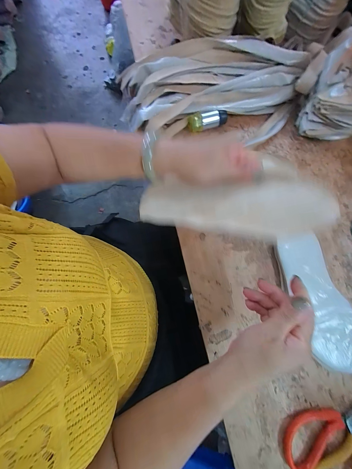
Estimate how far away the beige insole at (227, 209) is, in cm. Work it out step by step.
Edges: (140, 213), (339, 208)
Physical span ≈ 26.4 cm
Apparent span = sqrt((339 - 140)^2 + (213 - 208)^2) = 199 px
Focal length ≈ 180 px
Distance = focal length * physical span / apparent span = 180 * 26.4 / 199 = 23.9 cm
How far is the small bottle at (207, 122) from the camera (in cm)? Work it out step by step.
Edges: (187, 123), (227, 118)
Physical span ≈ 8.6 cm
Apparent span = sqrt((227 - 187)^2 + (123 - 118)^2) = 40 px
Distance = focal length * physical span / apparent span = 180 * 8.6 / 40 = 38.7 cm
